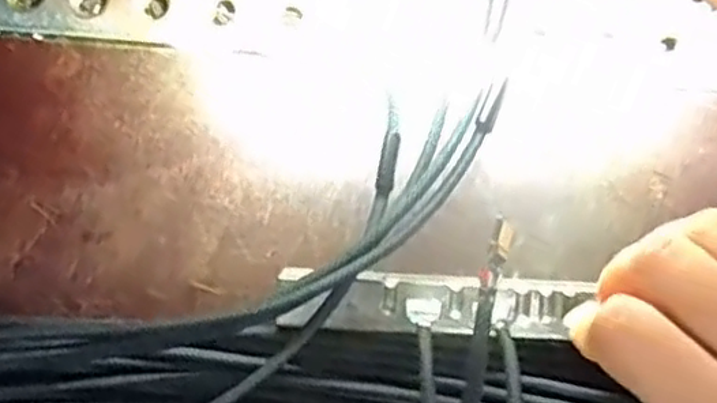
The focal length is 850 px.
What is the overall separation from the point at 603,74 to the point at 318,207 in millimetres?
117

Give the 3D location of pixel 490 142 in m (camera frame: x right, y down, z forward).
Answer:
(0.048, -0.022, 0.307)

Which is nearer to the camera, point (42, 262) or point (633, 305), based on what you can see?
point (633, 305)

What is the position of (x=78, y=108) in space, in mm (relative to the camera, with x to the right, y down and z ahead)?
(-103, -34, 310)

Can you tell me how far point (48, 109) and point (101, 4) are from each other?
0.045 metres

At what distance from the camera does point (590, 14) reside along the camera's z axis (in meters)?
0.319

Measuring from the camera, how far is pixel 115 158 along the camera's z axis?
0.309m

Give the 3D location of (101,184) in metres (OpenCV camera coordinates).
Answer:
(-0.094, -0.006, 0.309)

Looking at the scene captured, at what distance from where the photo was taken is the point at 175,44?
1.038ft

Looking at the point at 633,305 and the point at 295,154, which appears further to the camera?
the point at 295,154

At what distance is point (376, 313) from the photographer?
28.2 centimetres

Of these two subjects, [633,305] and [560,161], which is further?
[560,161]

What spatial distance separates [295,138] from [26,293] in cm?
11.0

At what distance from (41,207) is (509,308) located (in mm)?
170

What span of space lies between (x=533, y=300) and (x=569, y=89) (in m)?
0.084

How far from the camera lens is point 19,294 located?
0.300 m

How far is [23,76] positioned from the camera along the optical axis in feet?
1.018

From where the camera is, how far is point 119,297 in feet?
0.996

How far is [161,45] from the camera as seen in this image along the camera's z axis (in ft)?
1.035

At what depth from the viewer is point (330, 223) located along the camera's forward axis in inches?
11.91

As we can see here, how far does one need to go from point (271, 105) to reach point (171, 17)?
5.2 centimetres
